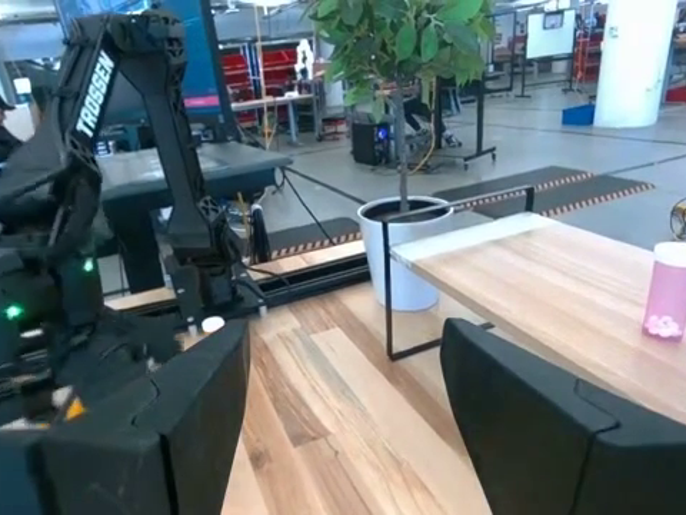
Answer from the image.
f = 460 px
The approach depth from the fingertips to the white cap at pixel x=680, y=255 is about 0.200m.
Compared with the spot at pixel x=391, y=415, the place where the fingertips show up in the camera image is higher.
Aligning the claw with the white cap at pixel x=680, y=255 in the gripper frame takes 0.246m right and 0.052m down.
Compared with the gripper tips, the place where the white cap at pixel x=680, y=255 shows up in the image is higher.
